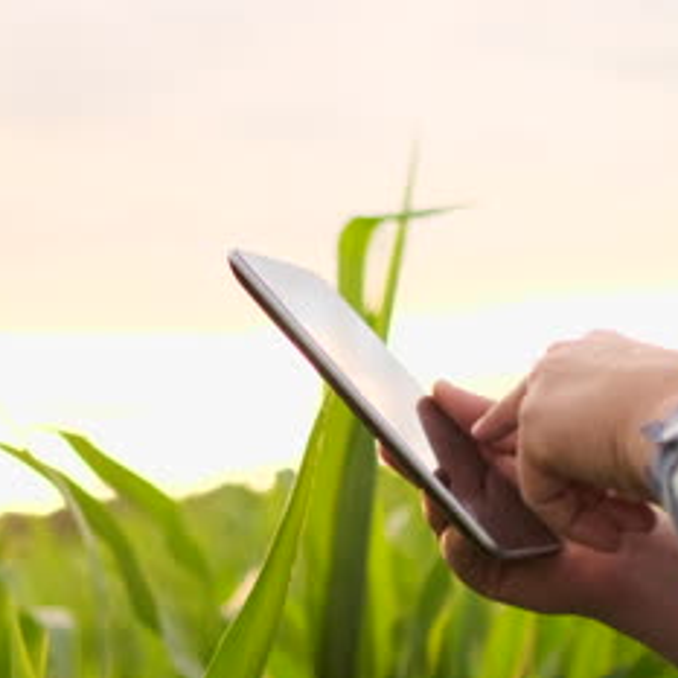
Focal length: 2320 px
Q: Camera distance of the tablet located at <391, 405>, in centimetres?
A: 115.2
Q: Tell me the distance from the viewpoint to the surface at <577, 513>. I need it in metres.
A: 1.139
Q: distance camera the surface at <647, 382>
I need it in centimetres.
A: 98.3
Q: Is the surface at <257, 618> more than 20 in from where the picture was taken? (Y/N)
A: Y.
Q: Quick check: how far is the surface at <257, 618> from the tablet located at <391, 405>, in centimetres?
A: 12.5
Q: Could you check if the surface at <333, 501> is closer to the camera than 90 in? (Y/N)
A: Y.
